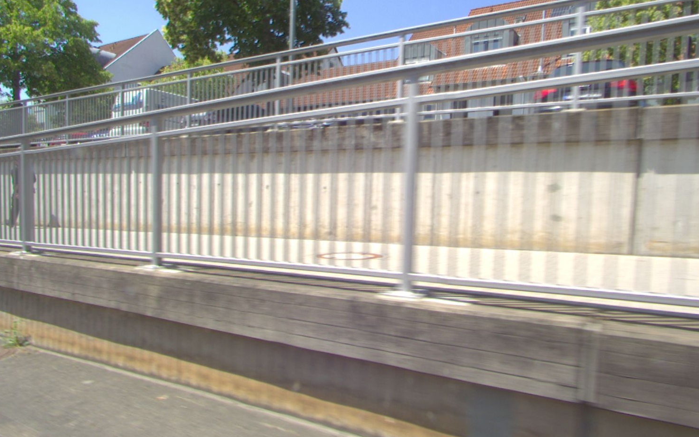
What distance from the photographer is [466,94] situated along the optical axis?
95.9 inches

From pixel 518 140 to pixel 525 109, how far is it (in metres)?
0.42

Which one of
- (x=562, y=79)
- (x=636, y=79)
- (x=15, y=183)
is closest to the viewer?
(x=636, y=79)

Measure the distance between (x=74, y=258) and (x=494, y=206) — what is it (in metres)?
4.90

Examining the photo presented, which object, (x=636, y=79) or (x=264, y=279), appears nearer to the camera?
(x=636, y=79)

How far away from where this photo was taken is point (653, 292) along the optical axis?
3.00m

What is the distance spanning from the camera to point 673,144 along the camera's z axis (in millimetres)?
4855

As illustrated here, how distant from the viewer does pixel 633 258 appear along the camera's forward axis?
16.5 ft

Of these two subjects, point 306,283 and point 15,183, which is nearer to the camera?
point 306,283

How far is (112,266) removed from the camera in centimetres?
432

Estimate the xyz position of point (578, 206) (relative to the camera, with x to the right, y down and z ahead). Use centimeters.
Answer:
(272, -13, 539)

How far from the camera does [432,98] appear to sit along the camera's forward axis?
257 cm

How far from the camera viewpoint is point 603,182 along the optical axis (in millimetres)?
5237

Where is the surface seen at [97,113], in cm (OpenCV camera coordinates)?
(-597, -241, 1125)

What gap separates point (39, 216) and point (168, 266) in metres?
2.17

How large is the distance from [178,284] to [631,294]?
125 inches

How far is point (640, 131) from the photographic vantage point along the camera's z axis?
4.91 meters

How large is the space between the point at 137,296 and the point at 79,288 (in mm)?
941

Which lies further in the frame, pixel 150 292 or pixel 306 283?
pixel 150 292

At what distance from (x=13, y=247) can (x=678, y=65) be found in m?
7.41

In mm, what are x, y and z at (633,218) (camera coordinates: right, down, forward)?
(3174, 0, 5059)

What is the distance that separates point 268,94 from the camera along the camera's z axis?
3185 mm

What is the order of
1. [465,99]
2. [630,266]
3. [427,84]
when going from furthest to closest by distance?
[630,266], [427,84], [465,99]
